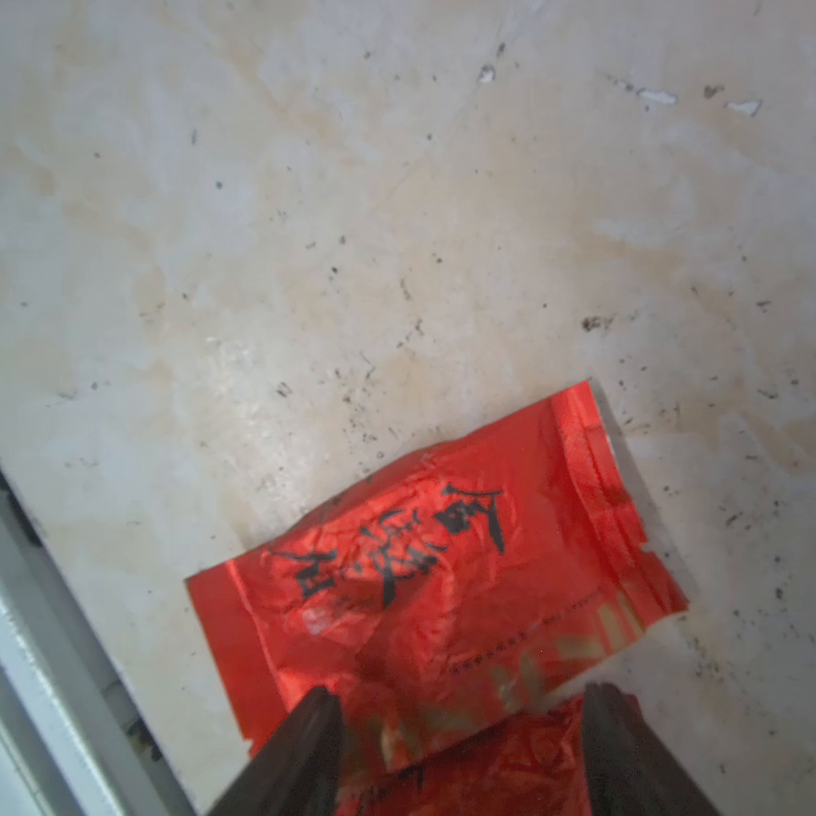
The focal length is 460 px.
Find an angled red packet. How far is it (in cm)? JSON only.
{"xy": [467, 579], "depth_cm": 9.5}
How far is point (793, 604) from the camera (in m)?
0.114
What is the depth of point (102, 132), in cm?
11.7
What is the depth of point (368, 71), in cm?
11.5
